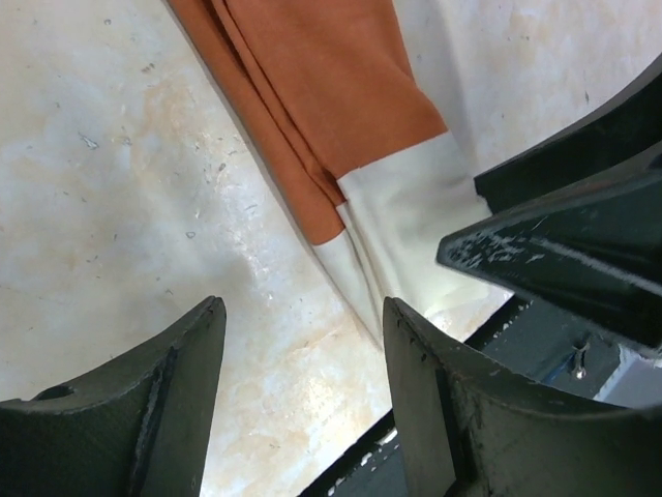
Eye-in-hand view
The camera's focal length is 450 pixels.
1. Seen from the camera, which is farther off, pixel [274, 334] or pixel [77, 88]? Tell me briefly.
Pixel [274, 334] is the farther one.
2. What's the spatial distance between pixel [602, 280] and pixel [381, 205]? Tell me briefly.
roughly 9 centimeters
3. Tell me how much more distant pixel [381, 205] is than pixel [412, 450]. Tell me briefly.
Approximately 9 centimeters.
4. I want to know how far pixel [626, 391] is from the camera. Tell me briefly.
Pixel [626, 391] sits about 39 centimeters away.
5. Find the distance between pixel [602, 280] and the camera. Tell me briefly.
Maybe 16 centimeters.
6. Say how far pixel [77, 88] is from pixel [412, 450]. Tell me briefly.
About 15 centimeters.
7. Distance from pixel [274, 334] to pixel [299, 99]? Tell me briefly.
About 10 centimeters, straight-line.
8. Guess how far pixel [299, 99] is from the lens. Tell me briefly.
I'd say 18 centimeters.
